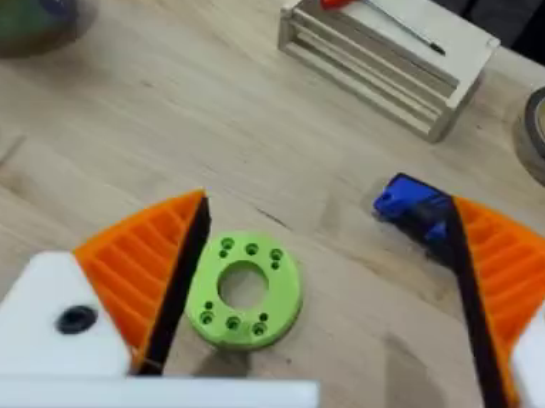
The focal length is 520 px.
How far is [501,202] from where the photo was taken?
45.8cm

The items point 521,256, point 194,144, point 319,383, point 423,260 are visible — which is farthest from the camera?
point 194,144

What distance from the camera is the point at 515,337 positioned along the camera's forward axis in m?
0.145

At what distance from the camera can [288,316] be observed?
377 mm

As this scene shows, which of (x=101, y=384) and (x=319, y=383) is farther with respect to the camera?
(x=319, y=383)

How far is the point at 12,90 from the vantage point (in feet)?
1.531

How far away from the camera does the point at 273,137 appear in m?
0.469

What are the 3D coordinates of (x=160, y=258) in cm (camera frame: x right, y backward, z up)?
(-3.7, -17.6, -1.8)

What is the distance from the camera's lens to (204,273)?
1.270 feet

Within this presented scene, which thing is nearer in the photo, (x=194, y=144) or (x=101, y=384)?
(x=101, y=384)

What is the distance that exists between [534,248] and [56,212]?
14.05 inches

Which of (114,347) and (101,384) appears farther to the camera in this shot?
(114,347)

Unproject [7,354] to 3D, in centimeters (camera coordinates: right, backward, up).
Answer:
(-6.4, -13.2, -3.6)

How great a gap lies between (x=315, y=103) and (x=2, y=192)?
0.274m

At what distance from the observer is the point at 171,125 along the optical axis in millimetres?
465

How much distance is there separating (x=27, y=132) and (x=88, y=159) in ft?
0.189

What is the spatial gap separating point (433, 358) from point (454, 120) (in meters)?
0.232

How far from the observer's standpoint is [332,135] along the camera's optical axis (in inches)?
18.70

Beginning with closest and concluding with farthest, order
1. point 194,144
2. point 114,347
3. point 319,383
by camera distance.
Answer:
point 114,347 → point 319,383 → point 194,144

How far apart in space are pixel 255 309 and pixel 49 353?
25.1 centimetres

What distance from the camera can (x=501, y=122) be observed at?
0.499m

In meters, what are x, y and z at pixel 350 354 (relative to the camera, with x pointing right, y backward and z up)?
(0.058, -0.388, -0.112)

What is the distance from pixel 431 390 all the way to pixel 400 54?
0.288m
